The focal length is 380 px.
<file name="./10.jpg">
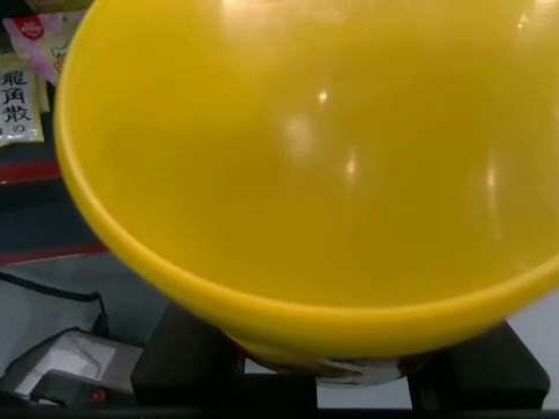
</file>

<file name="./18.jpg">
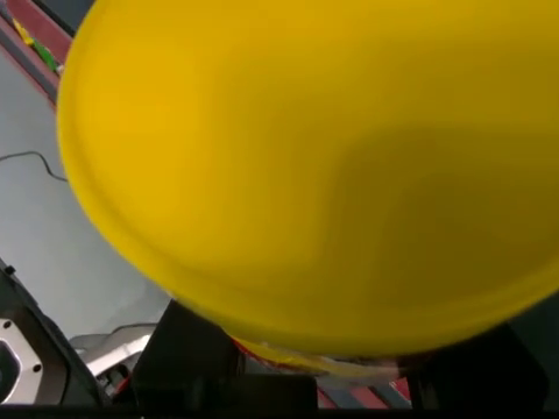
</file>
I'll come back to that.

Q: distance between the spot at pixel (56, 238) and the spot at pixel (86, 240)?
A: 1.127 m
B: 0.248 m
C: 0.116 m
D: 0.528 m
C: 0.116 m
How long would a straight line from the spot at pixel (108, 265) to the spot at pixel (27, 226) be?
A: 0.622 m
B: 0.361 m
B: 0.361 m
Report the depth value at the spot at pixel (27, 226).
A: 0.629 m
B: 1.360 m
B: 1.360 m
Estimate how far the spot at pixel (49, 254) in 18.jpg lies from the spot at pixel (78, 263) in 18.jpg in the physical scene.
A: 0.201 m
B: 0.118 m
B: 0.118 m
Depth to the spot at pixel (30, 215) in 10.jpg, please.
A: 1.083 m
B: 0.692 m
A: 1.083 m
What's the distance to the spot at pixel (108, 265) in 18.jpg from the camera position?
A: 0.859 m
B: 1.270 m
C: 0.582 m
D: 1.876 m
B: 1.270 m
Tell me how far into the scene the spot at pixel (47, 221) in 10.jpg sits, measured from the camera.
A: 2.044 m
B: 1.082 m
B: 1.082 m
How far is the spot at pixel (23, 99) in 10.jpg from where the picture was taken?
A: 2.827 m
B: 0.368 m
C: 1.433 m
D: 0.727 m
D: 0.727 m
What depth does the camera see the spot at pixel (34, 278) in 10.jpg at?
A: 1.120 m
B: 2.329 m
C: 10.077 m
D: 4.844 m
A: 1.120 m
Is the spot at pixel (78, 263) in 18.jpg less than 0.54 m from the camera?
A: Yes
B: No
B: No
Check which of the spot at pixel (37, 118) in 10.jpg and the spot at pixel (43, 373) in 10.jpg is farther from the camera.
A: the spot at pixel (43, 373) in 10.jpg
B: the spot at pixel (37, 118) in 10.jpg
A: the spot at pixel (43, 373) in 10.jpg
